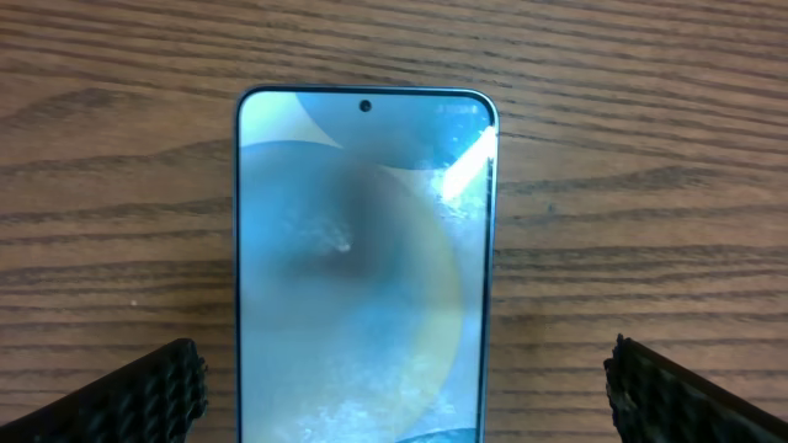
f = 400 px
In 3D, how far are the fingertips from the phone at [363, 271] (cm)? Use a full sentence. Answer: The phone at [363, 271] is located 3.0 cm from the end effector's fingertips.
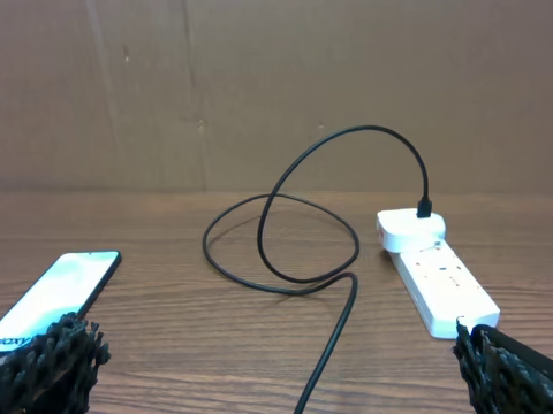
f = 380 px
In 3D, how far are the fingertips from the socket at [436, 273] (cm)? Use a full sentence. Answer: The socket at [436, 273] is located 32.3 cm from the end effector's fingertips.
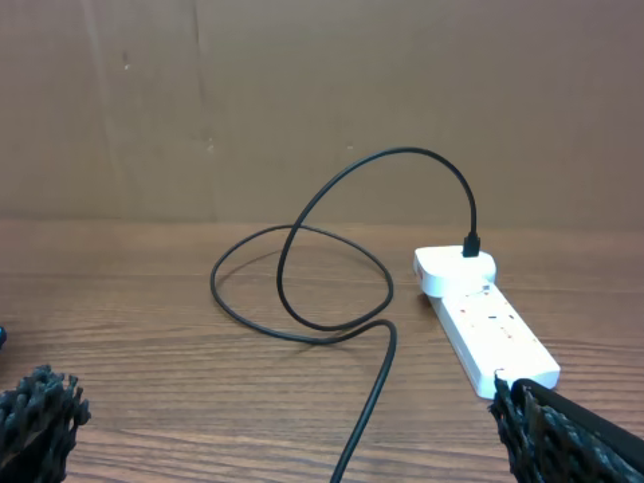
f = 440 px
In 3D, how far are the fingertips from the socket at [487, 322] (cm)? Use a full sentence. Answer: The socket at [487, 322] is located 32.1 cm from the end effector's fingertips.
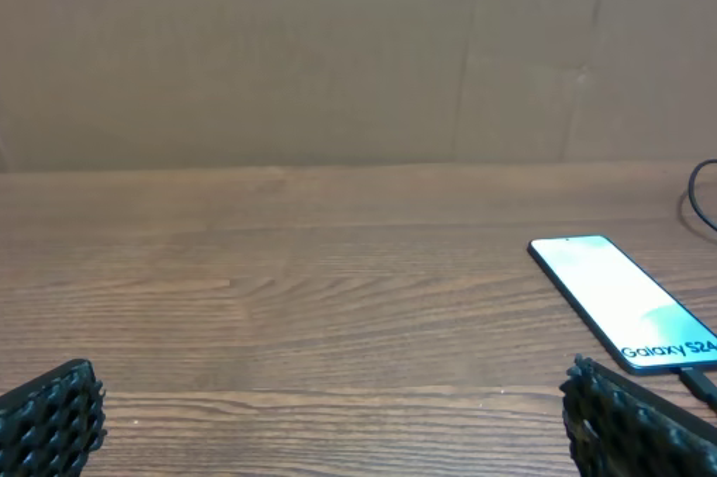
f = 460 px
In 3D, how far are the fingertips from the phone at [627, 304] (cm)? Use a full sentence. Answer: The phone at [627, 304] is located 34.5 cm from the end effector's fingertips.
